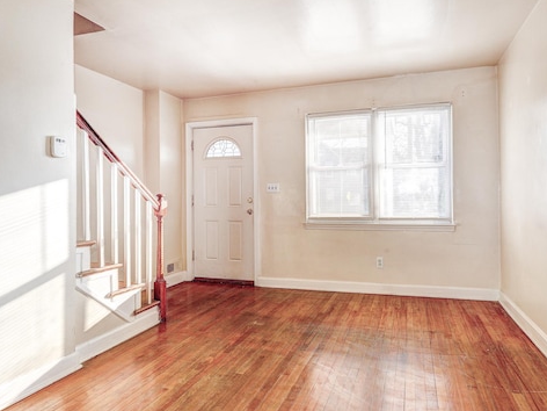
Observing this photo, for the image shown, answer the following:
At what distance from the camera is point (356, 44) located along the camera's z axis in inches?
120

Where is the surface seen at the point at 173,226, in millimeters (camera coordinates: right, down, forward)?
(-1312, 280, 4878)

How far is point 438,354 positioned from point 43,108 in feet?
10.2

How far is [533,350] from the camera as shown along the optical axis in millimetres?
2434

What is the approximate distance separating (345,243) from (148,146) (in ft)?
9.12

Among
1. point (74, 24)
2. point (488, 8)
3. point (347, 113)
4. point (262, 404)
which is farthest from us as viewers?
point (347, 113)

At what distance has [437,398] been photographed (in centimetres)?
195

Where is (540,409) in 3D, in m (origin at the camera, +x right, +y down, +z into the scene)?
(1.43, 1.09, 1.78)

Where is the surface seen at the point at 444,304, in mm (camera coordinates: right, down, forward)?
(1795, 1037, 3556)

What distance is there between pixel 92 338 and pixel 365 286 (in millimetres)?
2748

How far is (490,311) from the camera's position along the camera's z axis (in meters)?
3.28

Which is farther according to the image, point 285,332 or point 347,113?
point 347,113

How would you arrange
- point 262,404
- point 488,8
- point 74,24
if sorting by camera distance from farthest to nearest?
point 74,24
point 488,8
point 262,404

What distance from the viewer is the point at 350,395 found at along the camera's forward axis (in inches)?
80.2

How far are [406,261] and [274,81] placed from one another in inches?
103

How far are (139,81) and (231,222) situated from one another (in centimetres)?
202

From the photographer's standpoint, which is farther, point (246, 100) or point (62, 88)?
point (246, 100)

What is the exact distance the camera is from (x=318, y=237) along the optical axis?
431 centimetres

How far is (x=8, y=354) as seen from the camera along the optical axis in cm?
217

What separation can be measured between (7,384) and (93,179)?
2369 mm

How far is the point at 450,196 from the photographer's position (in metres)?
3.72

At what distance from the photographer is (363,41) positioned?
117 inches

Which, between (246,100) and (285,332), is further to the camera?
(246,100)
